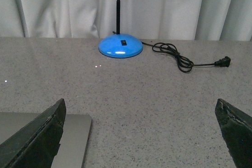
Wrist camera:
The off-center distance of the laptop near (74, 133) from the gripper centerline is 3.4in left.
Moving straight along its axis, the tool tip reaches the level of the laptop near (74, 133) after 4.9in.
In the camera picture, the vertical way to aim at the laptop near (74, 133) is down.
